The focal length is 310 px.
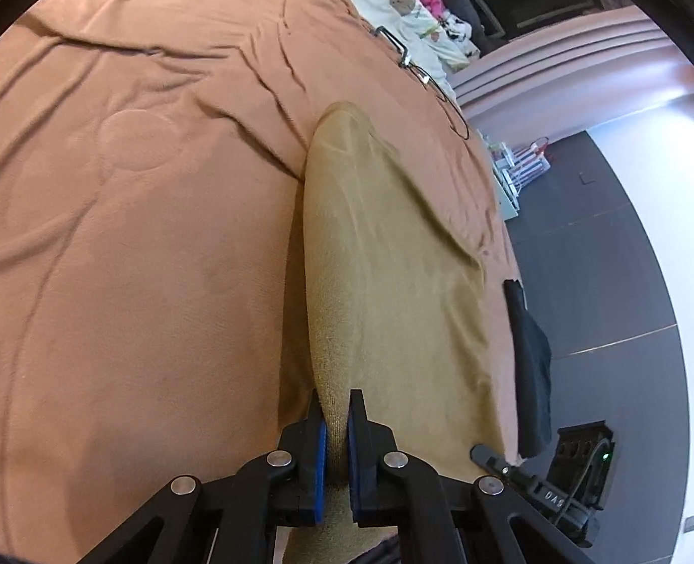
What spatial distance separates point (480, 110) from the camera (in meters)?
1.47

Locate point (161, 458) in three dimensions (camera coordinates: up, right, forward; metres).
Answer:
(-0.078, -0.084, 0.105)

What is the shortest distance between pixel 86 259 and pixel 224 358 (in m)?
0.09

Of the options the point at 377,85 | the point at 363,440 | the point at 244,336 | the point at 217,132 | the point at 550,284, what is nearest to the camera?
the point at 363,440

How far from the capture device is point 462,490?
67mm

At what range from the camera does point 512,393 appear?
490 mm

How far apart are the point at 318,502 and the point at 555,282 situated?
1.77 metres

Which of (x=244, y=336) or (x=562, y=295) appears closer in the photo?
(x=244, y=336)

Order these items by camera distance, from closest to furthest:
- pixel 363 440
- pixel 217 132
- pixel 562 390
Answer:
pixel 363 440
pixel 217 132
pixel 562 390

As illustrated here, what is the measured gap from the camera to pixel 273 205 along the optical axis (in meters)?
0.21

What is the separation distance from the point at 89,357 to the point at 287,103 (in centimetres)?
26.0

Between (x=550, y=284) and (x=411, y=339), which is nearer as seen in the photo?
(x=411, y=339)

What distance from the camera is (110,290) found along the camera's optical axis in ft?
0.38

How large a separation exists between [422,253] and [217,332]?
205 mm

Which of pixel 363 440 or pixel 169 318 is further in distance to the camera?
pixel 169 318

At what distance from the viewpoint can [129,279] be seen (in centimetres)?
12.3

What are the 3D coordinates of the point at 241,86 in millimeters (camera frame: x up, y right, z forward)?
(174, -89, 222)

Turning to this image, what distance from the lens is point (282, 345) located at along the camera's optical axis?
17.8 cm

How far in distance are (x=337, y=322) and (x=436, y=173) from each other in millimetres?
434

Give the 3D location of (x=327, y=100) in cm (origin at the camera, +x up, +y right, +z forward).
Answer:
(20.9, -2.0, 31.4)

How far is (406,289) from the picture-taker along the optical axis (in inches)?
9.94

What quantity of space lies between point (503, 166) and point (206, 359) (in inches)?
69.50

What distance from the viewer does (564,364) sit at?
1.25 m
